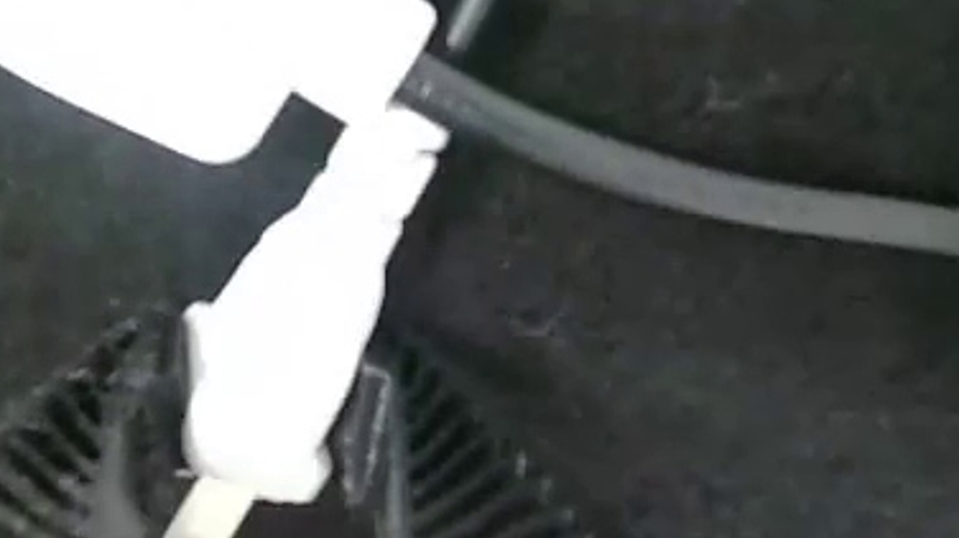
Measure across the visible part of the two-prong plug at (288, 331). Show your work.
Actual size: about 1.6 cm
Edge pixels: (210, 304), (360, 356)
Size in pixels = sqrt((360 - 210)^2 + (356 - 304)^2) = 159 px
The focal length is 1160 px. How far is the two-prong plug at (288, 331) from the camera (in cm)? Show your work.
Distance = focal length * actual size / size in pixels = 1160 * 1.6 / 159 = 11.7 cm
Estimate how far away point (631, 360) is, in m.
0.12
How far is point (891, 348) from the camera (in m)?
0.12
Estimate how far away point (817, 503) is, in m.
0.12
